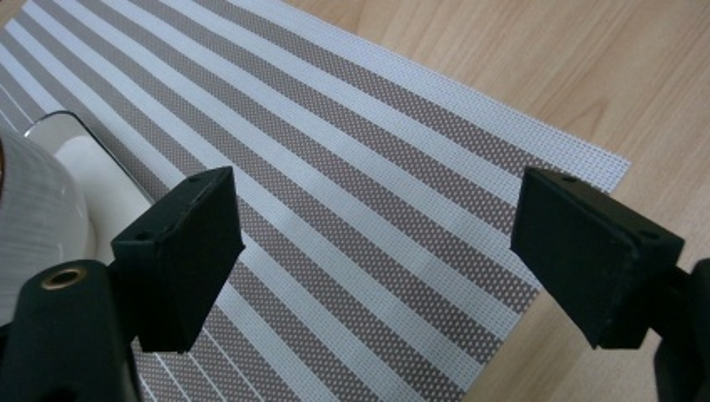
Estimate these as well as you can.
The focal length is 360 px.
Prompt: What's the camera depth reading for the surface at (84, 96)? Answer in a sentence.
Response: I'd say 25.3 cm.

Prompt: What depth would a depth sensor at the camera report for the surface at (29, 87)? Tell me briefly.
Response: Around 27.7 cm.

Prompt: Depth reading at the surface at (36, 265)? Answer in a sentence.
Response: The depth is 15.3 cm.

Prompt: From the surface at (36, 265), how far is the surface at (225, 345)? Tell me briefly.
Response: Around 8.6 cm.

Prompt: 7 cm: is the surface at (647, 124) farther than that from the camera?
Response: Yes.

